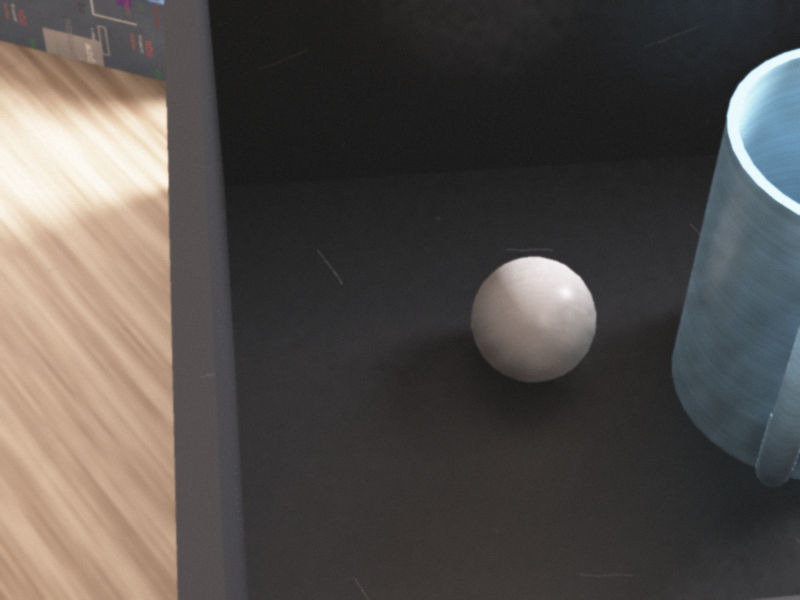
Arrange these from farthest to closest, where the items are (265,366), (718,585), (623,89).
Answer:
(623,89) → (265,366) → (718,585)

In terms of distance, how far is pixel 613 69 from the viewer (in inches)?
21.60

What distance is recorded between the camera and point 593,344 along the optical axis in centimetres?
52.2

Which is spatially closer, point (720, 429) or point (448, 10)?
point (720, 429)

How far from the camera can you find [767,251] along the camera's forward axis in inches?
16.94

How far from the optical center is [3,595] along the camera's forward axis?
0.46 meters

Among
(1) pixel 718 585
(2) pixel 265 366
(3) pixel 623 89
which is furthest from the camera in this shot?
(3) pixel 623 89

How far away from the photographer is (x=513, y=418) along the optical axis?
1.641 ft

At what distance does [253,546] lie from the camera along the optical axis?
0.47 metres

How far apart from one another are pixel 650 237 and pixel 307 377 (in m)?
0.14

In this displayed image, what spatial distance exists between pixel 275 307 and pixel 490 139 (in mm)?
103

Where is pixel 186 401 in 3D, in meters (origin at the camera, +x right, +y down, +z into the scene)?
(-0.040, 0.019, 0.290)

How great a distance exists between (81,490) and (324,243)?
0.13 m

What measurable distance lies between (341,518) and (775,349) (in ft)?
0.45

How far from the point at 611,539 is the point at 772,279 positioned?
94 millimetres

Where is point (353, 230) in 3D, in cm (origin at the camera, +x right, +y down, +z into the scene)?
(-1.6, -2.5, 55.5)

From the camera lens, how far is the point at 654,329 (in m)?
0.53

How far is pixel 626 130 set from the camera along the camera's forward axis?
571 mm

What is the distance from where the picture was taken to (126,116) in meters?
0.60

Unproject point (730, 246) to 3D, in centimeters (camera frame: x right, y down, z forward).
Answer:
(9.4, -1.5, 44.5)

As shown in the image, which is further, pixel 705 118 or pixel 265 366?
pixel 705 118

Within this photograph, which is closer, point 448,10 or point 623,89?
point 448,10

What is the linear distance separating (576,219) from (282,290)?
0.359 ft
